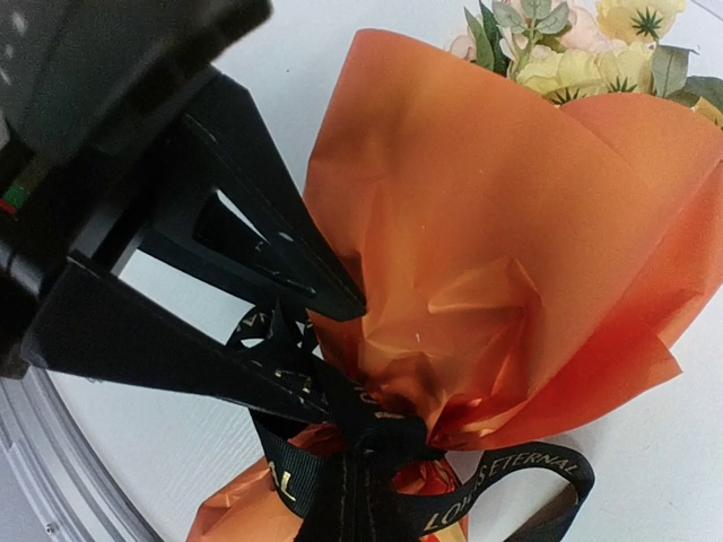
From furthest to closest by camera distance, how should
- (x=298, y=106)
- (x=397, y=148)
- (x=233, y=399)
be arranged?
(x=298, y=106)
(x=397, y=148)
(x=233, y=399)

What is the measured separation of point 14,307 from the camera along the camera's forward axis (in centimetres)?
5.4

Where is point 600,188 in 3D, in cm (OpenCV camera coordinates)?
(8.0, -2.7, 10.6)

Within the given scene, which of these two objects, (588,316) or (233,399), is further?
(588,316)

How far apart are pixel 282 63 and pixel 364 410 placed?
0.30 meters

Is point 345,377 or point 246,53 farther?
point 246,53

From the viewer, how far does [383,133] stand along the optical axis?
0.13 metres

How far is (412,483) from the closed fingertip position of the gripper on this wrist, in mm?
33

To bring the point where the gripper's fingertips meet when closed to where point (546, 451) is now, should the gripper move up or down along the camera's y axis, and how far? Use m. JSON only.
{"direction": "down", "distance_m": 0.038}

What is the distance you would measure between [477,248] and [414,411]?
5.4cm

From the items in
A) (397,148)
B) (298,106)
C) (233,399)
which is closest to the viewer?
(233,399)

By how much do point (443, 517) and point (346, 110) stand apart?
0.15 meters

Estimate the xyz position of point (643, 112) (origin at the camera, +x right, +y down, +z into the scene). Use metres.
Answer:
(0.104, -0.057, 0.105)

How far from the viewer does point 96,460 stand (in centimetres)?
22.3

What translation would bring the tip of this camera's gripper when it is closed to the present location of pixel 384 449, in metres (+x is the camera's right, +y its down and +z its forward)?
(0.006, -0.005, 0.000)

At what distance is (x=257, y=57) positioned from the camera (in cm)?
31.0

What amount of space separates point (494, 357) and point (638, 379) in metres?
0.07

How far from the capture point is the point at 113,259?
9.7 centimetres

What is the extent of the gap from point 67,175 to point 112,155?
0.01 meters

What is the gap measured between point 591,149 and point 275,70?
0.27 metres

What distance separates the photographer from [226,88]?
89 millimetres

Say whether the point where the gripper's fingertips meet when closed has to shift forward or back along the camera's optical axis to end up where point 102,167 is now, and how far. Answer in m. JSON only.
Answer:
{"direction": "back", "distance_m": 0.028}

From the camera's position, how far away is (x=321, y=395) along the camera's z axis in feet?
0.35

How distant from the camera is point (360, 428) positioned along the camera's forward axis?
0.308ft

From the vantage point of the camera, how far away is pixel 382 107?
0.13 m

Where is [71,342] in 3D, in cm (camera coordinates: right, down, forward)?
(-5.1, 1.3, 5.7)
